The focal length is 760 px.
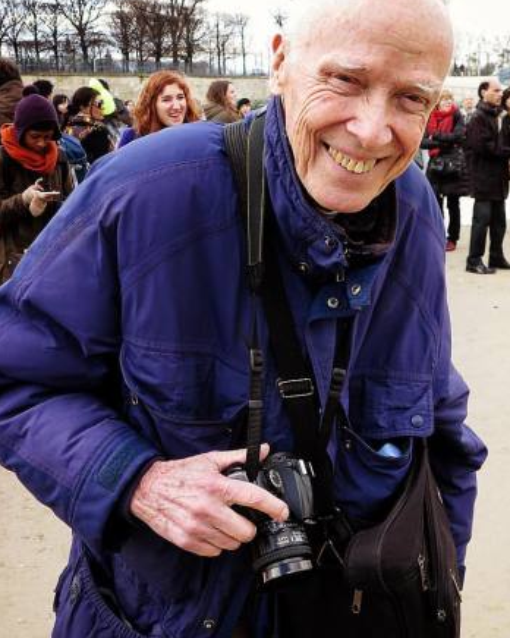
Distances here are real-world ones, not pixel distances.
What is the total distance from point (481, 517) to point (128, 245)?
103 inches

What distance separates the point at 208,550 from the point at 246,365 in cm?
29

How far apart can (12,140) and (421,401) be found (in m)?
3.61

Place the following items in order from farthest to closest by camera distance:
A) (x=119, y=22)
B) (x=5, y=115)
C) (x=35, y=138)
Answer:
(x=119, y=22) > (x=5, y=115) > (x=35, y=138)

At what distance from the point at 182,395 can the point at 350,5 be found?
653 millimetres

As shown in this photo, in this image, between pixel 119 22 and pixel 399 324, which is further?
pixel 119 22

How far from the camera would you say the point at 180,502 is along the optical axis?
45.0 inches

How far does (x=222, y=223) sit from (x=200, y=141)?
149 mm

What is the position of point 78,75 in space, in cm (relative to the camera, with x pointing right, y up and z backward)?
(-913, 1260, -3930)

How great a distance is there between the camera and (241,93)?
139ft

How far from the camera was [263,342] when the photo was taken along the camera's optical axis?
1246mm

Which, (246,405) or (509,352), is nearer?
(246,405)

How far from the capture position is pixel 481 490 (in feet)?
11.5

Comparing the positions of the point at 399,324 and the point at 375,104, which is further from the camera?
the point at 399,324

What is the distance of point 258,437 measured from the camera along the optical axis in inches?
47.5

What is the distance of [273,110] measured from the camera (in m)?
1.28

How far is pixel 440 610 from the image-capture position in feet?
4.36

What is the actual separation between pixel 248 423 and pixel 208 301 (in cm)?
21

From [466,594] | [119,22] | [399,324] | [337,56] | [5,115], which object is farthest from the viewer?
[119,22]

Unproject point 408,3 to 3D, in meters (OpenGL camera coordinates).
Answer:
(0.23, 0.46, -1.09)

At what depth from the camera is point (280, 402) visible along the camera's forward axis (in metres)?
1.26

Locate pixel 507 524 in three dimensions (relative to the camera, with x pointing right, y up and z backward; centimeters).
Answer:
(110, -89, -324)

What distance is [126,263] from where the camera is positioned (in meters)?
1.21
